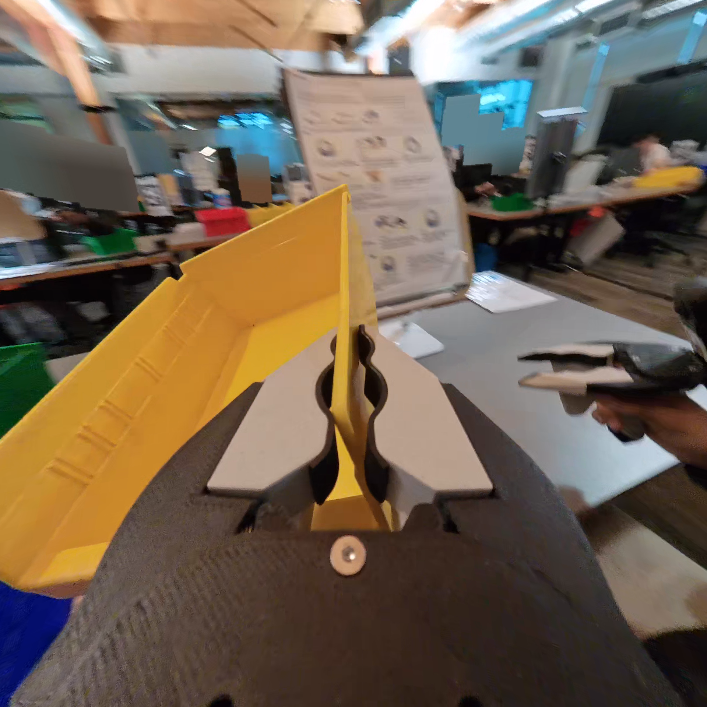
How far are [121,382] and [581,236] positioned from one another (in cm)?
394.9

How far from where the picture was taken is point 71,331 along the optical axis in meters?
1.846

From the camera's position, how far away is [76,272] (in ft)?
4.906

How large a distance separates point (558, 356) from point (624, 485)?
0.193 m

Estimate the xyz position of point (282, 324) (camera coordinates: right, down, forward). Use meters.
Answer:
(-0.084, -0.035, 0.350)

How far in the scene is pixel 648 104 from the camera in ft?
14.659

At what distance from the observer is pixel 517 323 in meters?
0.772

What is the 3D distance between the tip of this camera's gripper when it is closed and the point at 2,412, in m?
0.707

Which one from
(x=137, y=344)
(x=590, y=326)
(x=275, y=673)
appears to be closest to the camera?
(x=275, y=673)

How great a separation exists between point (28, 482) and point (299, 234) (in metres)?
0.282

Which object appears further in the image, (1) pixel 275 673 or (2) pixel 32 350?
(2) pixel 32 350

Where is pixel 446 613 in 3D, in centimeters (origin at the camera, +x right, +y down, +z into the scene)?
(1.4, 3.8, 4.4)

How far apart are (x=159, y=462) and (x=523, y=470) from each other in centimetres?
25.7

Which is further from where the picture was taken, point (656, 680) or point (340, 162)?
point (340, 162)

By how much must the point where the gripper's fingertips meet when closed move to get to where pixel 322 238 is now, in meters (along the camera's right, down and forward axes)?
(-0.033, -0.110, 0.170)

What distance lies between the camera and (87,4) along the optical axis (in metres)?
4.200

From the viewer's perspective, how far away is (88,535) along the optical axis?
0.179 m

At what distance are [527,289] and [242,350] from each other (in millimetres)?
933

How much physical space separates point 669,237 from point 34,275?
6.153 meters

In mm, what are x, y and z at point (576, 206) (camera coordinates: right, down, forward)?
(1875, -1237, 2494)

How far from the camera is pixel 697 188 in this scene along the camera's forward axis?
2693 millimetres

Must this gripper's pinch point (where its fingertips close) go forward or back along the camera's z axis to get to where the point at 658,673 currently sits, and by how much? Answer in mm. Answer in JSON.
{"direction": "back", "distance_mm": 111}

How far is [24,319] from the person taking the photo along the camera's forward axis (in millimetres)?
1959

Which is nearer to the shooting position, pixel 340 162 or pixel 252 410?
pixel 252 410

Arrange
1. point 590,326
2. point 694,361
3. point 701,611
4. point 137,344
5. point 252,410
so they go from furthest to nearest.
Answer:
point 590,326 → point 701,611 → point 694,361 → point 137,344 → point 252,410

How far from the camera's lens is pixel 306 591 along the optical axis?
0.151 feet

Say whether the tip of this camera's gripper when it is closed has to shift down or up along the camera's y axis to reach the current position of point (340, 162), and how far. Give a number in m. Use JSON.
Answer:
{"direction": "up", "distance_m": 0.326}
